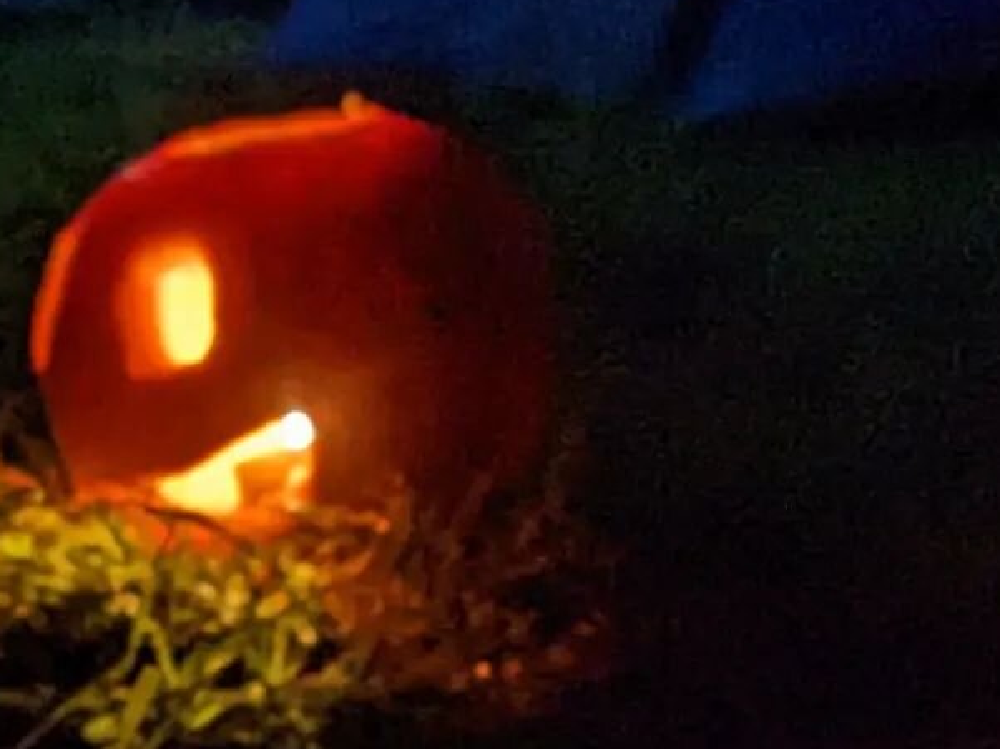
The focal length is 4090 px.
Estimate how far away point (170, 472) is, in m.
1.915
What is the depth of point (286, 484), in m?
1.922
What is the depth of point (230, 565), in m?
1.823
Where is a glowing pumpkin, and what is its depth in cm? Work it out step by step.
Location: (298, 321)
Edges: (35, 344), (547, 301)
Apparent size = √((547 − 35)² + (344 − 301)²) = 514 px
True size ≈ 24.0 cm
Distance from the camera = focal length × true size / apparent size = 4090 × 24.0 / 514 = 191.0 cm
